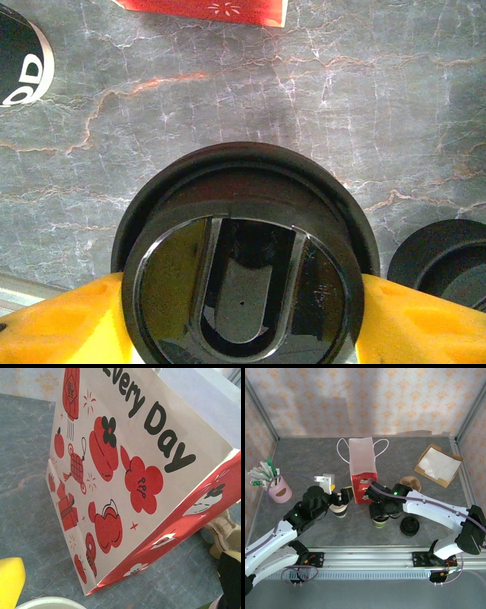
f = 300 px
Distance between the takeout coffee at <243, 228> and the point at <25, 237> please
(in m) A rough figure will do.

0.24 m

Need the closer of the point at <263, 327> and the point at <394, 278> to the camera.

The point at <263, 327>

How far is the point at <394, 278> away from the point at <263, 327> (m)? A rough figure will do.

0.16 m

am i right that the point at <405, 246> is further from camera than the point at <106, 308>

Yes

